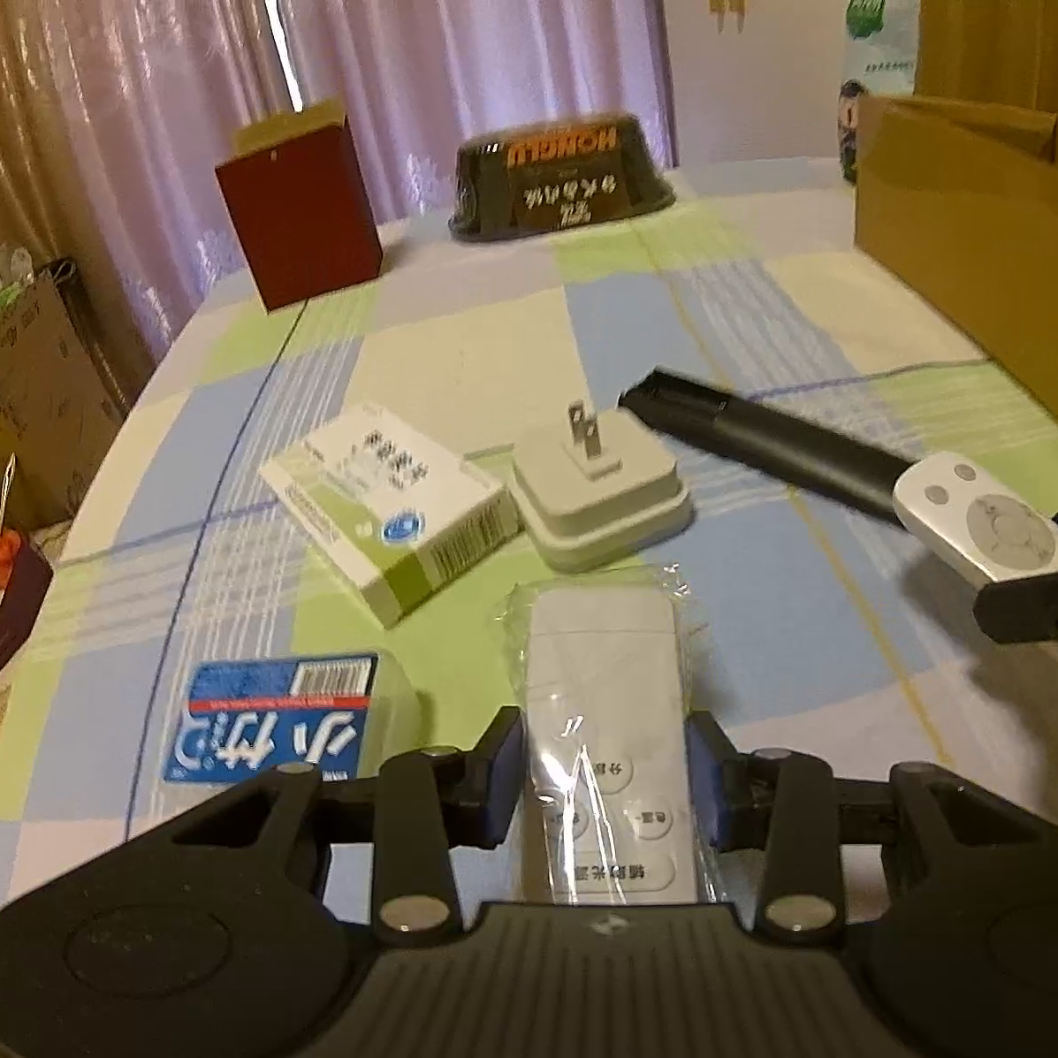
Looking at this photo, which side of the black remote located at (x=766, y=438) holds the white plug adapter located at (x=603, y=496), right or left? Left
If the only one of the plastic-wrapped white remote located at (x=603, y=708) and the black remote located at (x=766, y=438) left unmoved is the one nearest the lens, is the plastic-wrapped white remote located at (x=603, y=708) left unmoved? Yes
Looking through the camera, which side of the plastic-wrapped white remote located at (x=603, y=708) does the black remote located at (x=766, y=438) sit on, left or right? Right
